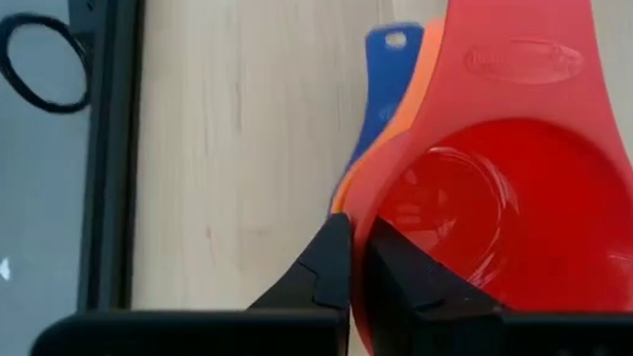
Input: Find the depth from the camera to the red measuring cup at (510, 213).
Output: 12.3 cm.
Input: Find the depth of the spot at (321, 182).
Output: 21.7 cm.
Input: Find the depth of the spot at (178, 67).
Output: 23.9 cm.
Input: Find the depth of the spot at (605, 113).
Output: 9.8 cm.
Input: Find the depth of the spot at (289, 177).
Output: 22.0 cm.
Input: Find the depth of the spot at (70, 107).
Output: 118.1 cm.
